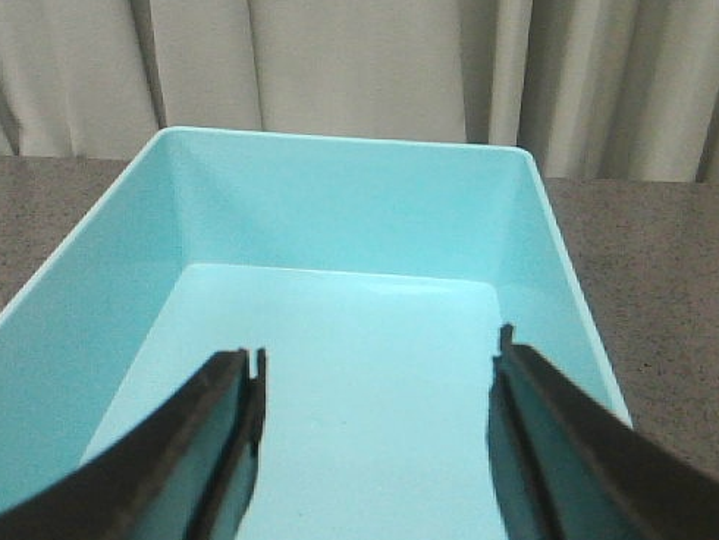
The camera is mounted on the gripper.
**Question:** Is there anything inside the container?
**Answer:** No, it looks empty

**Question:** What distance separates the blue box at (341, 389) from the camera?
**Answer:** 41 cm

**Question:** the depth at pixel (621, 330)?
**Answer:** 47 cm

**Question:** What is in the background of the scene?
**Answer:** Pale, draped fabric hanging in folds

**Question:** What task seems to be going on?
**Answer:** The gripper is held open over a container, perhaps to pick something up or put something down, but the exact task isn't clear.

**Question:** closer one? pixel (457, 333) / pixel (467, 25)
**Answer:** pixel (457, 333)

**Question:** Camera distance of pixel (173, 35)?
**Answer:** 59 cm

